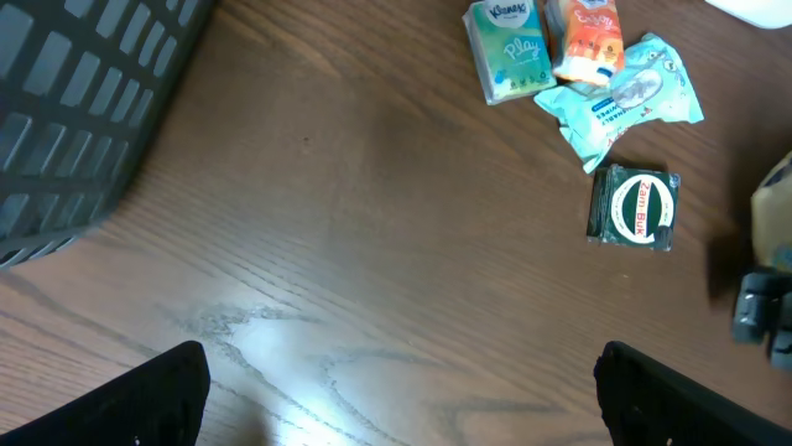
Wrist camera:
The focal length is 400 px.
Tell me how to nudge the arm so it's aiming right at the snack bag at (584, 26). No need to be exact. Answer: 134 mm right and 73 mm up to line up with the snack bag at (584, 26).
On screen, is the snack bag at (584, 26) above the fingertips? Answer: Yes.
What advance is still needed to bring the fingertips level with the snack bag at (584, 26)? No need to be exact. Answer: About 251 mm along the axis.
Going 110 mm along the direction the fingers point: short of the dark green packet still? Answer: yes
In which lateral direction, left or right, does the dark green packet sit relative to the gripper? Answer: Right.
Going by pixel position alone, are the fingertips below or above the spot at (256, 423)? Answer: In the image, the fingertips are above the spot at (256, 423).
